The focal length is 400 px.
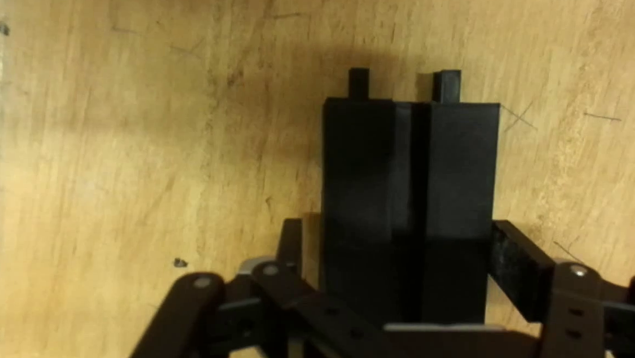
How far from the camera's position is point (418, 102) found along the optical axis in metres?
0.17

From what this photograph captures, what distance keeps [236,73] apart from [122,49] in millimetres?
45

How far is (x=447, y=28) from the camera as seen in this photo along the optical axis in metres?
0.16

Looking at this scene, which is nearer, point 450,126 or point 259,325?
point 259,325

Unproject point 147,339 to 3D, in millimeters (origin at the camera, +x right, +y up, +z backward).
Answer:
(-38, -36, -90)

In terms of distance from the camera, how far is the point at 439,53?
0.16 metres

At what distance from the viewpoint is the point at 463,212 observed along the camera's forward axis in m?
0.16

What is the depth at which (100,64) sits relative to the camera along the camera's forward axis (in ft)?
0.52

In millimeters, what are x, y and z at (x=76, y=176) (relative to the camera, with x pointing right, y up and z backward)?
(-99, 1, -166)

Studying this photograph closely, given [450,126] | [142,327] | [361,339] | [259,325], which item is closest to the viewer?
[361,339]

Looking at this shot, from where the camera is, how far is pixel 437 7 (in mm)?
161

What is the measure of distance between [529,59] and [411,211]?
8.0 centimetres

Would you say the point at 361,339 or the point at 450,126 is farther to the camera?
the point at 450,126

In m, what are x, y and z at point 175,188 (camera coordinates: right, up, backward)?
(-0.060, -0.004, -0.169)

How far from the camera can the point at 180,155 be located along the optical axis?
0.17m

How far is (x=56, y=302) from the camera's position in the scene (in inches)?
6.90

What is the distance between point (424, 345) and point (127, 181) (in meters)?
0.13

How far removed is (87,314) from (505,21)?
0.712 ft

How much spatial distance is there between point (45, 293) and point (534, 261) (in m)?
0.19

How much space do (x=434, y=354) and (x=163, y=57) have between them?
14.2 centimetres

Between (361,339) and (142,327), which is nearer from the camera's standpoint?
(361,339)

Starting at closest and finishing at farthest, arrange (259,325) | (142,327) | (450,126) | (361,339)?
1. (361,339)
2. (259,325)
3. (450,126)
4. (142,327)

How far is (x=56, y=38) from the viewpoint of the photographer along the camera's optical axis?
15.7 centimetres
